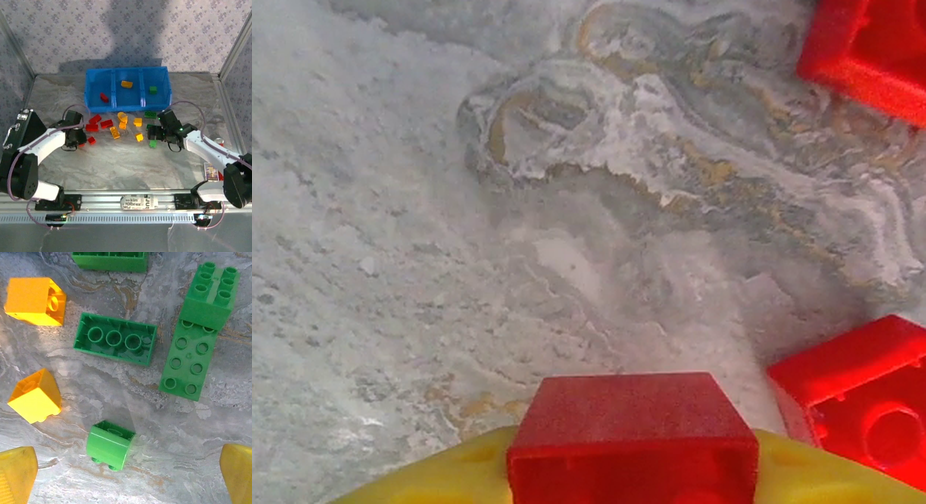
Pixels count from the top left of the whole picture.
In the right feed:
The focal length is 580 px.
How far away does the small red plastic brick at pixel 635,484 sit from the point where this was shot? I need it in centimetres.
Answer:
7.1 centimetres
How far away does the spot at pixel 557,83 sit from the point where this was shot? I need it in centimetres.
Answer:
11.5 centimetres
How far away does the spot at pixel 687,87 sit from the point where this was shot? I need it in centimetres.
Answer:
11.7 centimetres
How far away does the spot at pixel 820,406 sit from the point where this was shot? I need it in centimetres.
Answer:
10.9 centimetres
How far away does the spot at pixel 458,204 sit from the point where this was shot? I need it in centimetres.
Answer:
11.8 centimetres
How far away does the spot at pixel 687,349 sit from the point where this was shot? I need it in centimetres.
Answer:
12.6 centimetres
